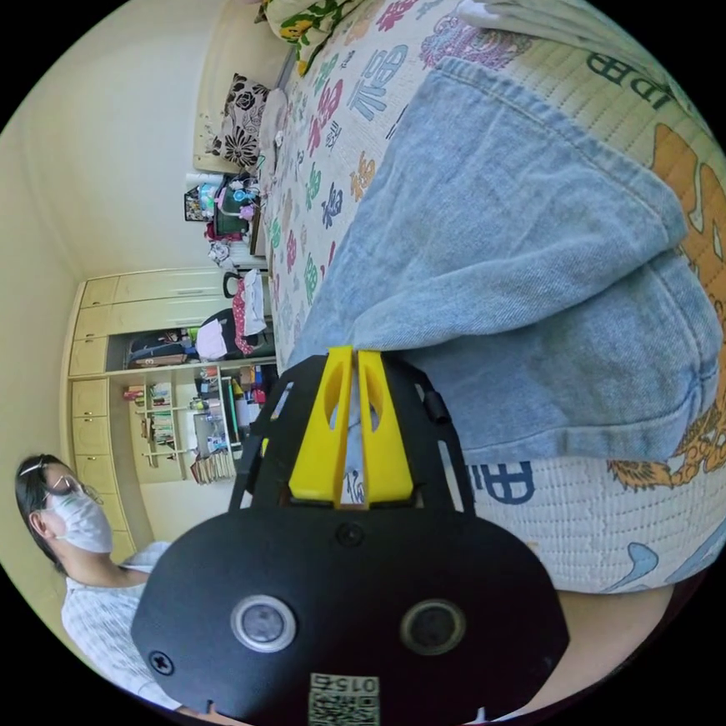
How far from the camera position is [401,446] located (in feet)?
0.239

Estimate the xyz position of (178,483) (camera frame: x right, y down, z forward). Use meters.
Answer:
(-2.202, 1.484, 2.071)

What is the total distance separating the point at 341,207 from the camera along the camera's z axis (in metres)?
0.321

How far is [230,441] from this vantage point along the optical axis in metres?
2.212

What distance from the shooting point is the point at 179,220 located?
1.766 meters

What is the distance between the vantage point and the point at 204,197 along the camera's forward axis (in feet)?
4.655

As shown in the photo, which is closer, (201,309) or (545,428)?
(545,428)

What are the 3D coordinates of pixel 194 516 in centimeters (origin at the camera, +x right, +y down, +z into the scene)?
(-199.3, 188.0, 200.8)

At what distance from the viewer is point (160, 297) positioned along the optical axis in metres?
2.157

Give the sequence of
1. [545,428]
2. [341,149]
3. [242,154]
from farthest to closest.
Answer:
1. [242,154]
2. [341,149]
3. [545,428]

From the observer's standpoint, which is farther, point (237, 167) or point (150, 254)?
point (150, 254)

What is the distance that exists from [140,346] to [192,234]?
146.8cm

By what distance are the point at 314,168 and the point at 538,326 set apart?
54.5 cm

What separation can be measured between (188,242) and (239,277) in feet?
4.238

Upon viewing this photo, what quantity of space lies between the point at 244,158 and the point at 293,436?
200.7cm

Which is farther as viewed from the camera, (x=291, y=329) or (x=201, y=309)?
(x=201, y=309)

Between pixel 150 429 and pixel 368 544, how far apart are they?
3383mm

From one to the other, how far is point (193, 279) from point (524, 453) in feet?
11.210

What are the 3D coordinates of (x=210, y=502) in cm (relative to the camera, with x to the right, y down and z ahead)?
(-181.0, 170.3, 216.3)

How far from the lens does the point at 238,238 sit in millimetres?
1901

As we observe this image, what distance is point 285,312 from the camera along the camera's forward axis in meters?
0.757

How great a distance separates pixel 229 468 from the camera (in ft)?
6.808

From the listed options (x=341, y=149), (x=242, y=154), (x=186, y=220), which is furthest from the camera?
(x=186, y=220)
